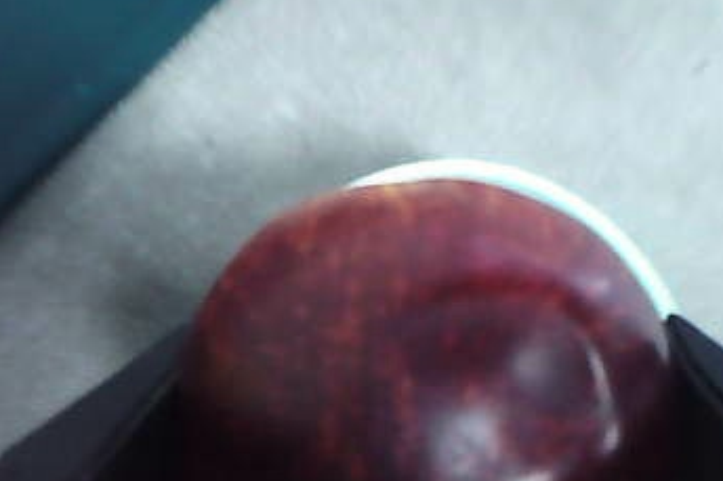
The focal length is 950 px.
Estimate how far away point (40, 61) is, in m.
0.287
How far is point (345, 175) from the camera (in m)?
0.303
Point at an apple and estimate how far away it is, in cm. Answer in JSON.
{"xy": [425, 391], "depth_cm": 9.6}
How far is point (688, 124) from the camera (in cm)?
34.7
